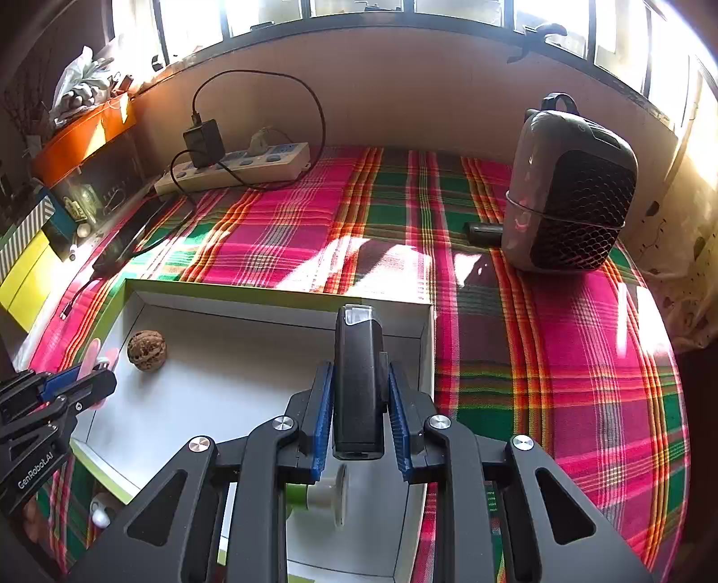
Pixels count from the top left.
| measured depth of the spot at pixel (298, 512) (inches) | 4.3 |
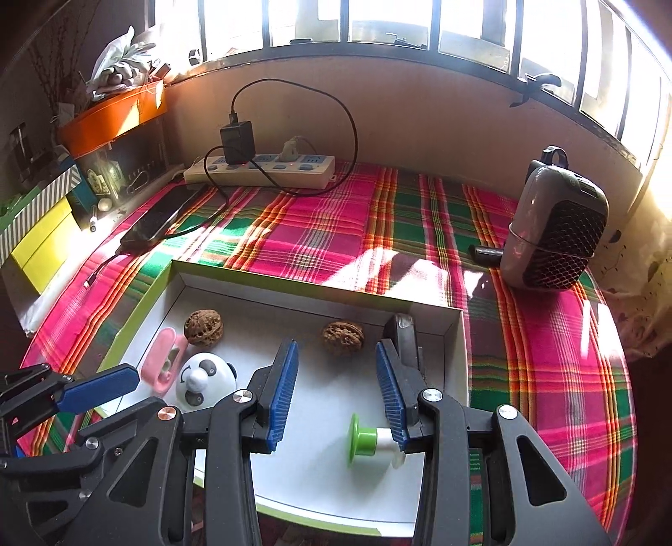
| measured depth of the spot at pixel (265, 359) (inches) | 6.9 |
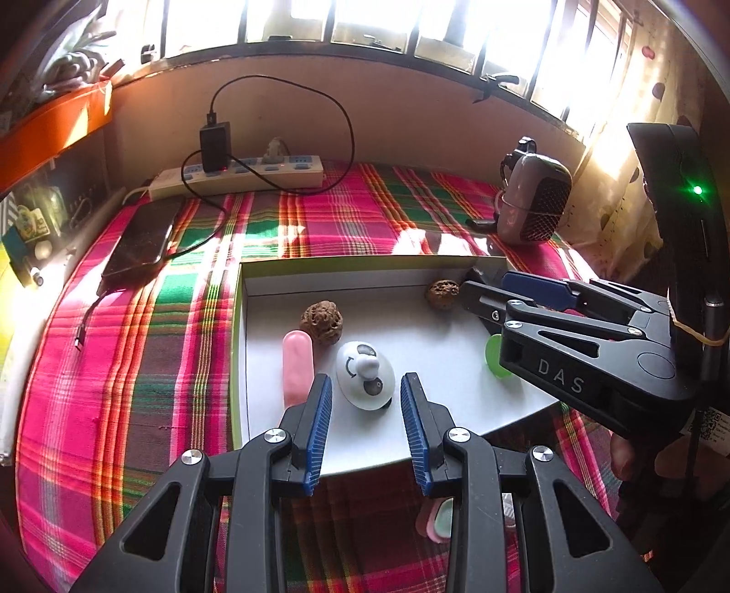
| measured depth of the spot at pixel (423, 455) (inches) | 2.9 |
